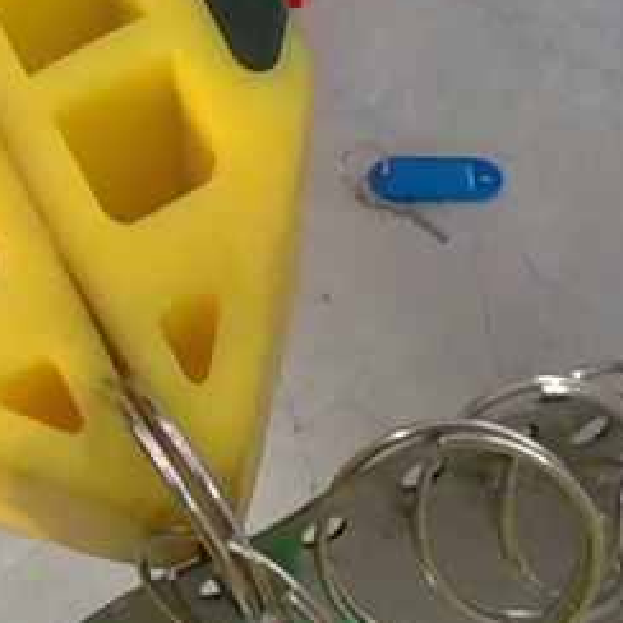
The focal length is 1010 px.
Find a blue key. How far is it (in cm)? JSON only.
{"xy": [435, 177], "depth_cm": 36.7}
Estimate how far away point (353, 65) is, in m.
0.421
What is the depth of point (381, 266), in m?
0.349
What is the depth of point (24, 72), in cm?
7.4
